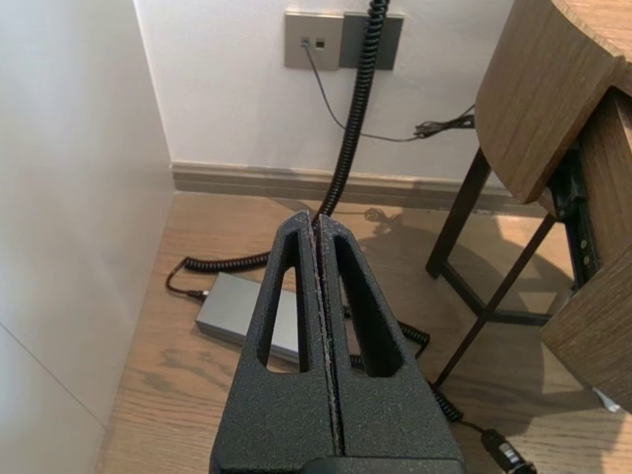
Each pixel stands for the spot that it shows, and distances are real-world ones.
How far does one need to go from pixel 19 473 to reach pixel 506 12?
827 millimetres

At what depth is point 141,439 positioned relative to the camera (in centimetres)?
69.2

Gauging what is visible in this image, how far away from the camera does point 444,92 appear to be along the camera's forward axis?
0.792 meters

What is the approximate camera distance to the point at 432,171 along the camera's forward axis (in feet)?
3.074

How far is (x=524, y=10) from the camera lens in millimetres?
409

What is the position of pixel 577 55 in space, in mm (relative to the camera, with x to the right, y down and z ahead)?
(183, -128, 354)

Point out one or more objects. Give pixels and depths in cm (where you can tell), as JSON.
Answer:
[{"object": "flat grey metal box", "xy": [236, 310], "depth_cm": 77.3}, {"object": "black curly cable", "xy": [359, 83]}, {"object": "brown wooden floor", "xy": [186, 386], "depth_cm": 74.4}]

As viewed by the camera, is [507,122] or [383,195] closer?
[507,122]

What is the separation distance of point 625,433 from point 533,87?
0.611 metres

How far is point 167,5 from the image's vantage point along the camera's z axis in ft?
2.245

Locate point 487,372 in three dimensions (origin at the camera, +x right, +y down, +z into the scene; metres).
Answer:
(0.275, 0.218, 0.795)

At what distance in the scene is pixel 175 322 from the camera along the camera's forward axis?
2.659 feet

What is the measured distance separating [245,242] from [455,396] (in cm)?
45.7

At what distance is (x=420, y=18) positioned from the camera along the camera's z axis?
694 mm

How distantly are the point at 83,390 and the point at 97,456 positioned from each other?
13.2 cm

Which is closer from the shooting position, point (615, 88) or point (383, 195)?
point (615, 88)

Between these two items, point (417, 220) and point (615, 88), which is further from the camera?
point (417, 220)

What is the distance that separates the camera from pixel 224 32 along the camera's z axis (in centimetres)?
71.7
